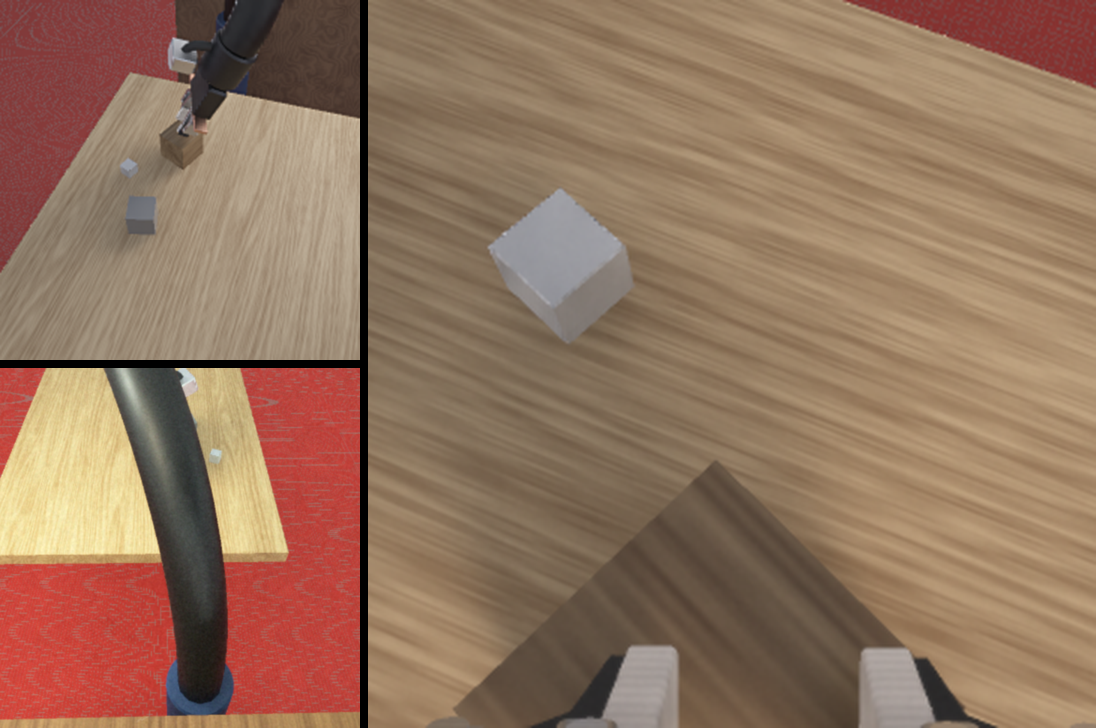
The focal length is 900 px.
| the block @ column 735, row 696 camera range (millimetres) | 133 |
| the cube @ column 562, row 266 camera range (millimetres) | 195 |
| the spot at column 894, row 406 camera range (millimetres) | 206 |
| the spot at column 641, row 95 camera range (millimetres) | 236 |
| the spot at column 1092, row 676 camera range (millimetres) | 185 |
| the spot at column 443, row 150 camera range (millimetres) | 229 |
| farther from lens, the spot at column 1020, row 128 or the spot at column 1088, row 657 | spot at column 1020, row 128 |
